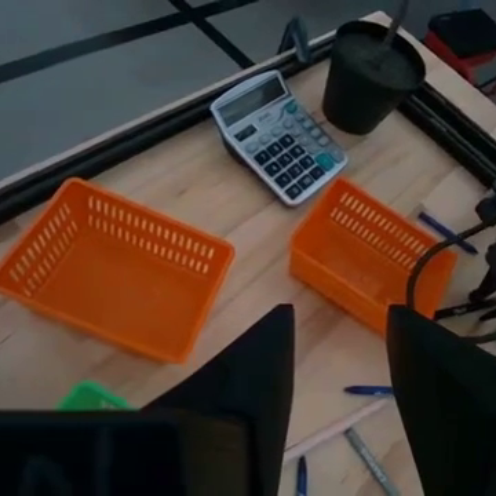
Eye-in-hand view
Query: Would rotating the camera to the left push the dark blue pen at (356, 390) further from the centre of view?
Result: yes
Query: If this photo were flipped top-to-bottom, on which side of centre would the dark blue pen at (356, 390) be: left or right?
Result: right
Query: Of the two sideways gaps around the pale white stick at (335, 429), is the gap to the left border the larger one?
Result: yes
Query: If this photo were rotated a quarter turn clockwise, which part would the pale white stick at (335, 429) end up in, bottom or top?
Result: bottom
